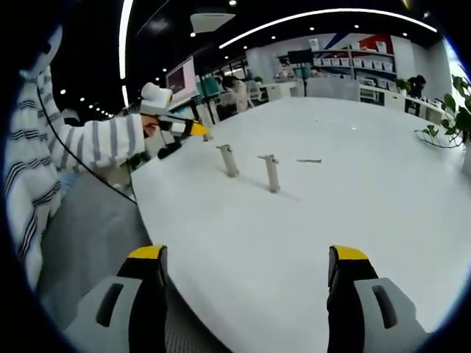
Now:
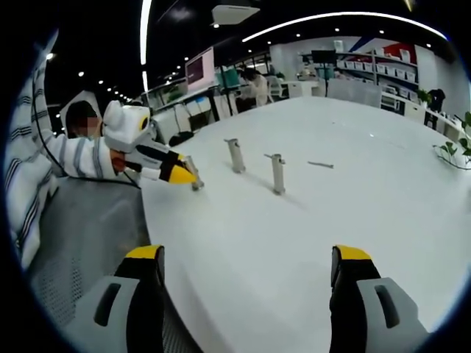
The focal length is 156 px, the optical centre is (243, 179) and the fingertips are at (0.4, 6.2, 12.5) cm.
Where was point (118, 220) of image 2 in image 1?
[119, 233]
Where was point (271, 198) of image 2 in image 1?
[267, 197]
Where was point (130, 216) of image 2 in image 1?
[129, 229]
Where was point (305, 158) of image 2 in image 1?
[293, 156]
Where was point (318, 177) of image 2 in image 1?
[308, 173]
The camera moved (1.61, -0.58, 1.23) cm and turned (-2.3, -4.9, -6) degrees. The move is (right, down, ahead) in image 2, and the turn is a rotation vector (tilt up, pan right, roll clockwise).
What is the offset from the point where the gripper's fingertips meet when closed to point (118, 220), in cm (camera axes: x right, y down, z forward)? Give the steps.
Same point in image 1: (119, 233)
Lens distortion: large, but it has little effect on this depth
Without the rotation = (119, 233) rotated by (2.3, 4.9, 6) degrees = (136, 211)
Parallax in x = 136 - 118 = 18 px
Pixels from centre = 136 - 243 = -107 px
Depth = (focal length * move right - pixels from centre * move ahead) / parallax = (156 * 1.61 - (-107) * 1.23) / 18 = (251.16 - (-131.61)) / 18 = 382.77 / 18 = 21.3 cm
Right of the camera: about -23.0 cm
Down from the camera: about 7.6 cm
From the fingertips = (right, down, depth) - fingertips = (-23.0, 7.6, 21.3) - (0.4, 6.2, 12.5) = (-23.4, 1.4, 8.8) cm
Between the fingers? no
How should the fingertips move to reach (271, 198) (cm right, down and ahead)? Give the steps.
Same point in image 1: (267, 197)
Lens distortion: small
Without the rotation = (267, 197) rotated by (2.3, 4.9, 6) degrees = (279, 194)
Parallax in x = 279 - 271 = 8 px, too small to triangulate
Depth by eye: about 23.1 cm
Right of the camera: about 4.3 cm
Down from the camera: about 2.8 cm
From the fingertips = (right, down, depth) - fingertips = (4.3, 2.8, 23.1) - (0.4, 6.2, 12.5) = (3.9, -3.4, 10.6) cm
Between the fingers? no
